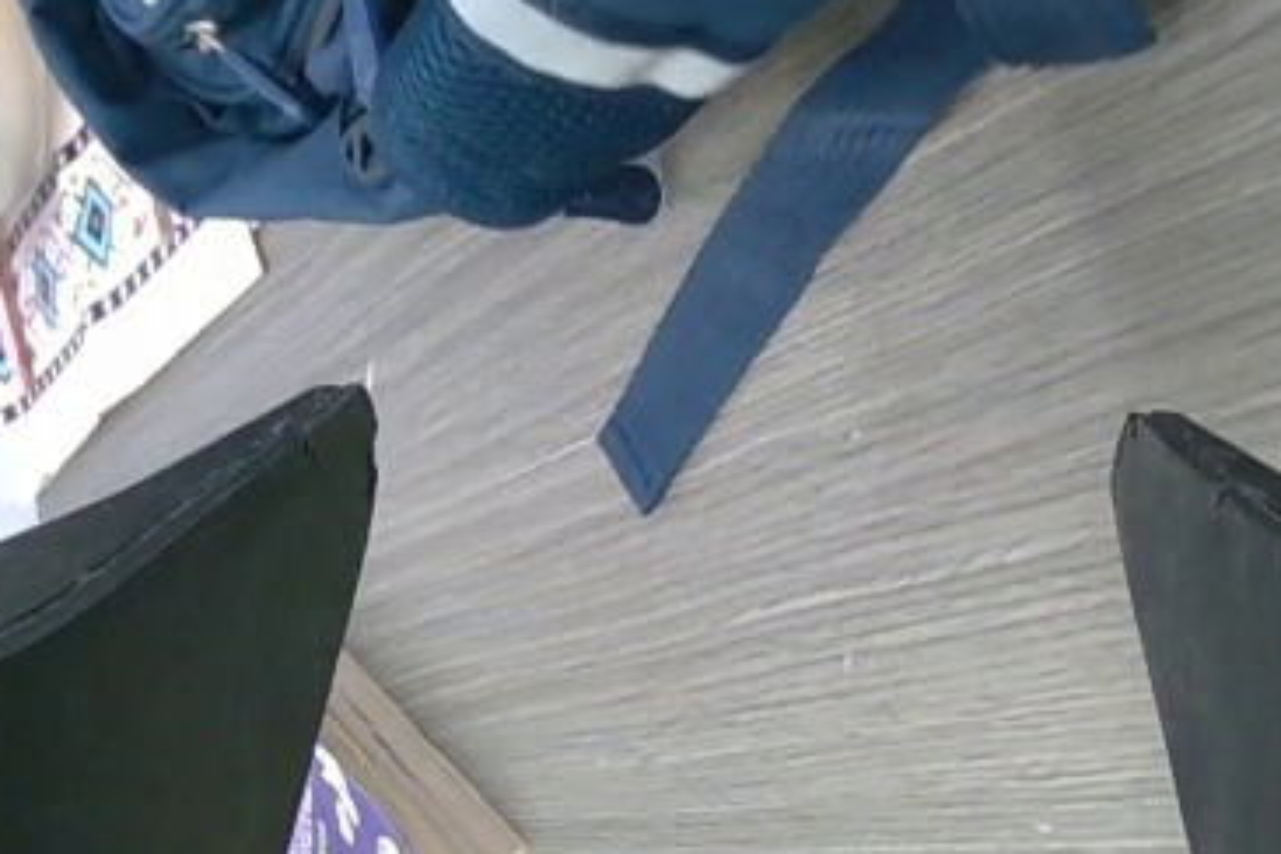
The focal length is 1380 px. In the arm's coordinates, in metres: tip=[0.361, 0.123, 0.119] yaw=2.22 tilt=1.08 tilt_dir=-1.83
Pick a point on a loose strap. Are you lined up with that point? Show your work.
Loose strap: at (796, 239)
Going straight down, the gripper lands at: (1234, 346)
Gap right in the picture ≈ -0.097 m
Gap up in the picture ≈ 0.011 m
Picture right, in the arm's axes = (cos(yaw), sin(yaw)) = (cos(2.22), sin(2.22)) = (-0.605, 0.797)
Picture up, in the arm's axes = (-sin(yaw), cos(yaw)) = (-0.797, -0.605)
Move = gap right × picture right + gap up × picture up = -0.097 × (-0.605, 0.797) + 0.011 × (-0.797, -0.605) = (0.050, -0.084) m
Goal = tip + move = (0.361, 0.123) + (0.050, -0.084) = (0.411, 0.039) m
Length of the move = √(0.050² + (-0.084)²) = 0.098 m
Lined up (within 0.02 m)? 0.098 ≥ 0.02, so no
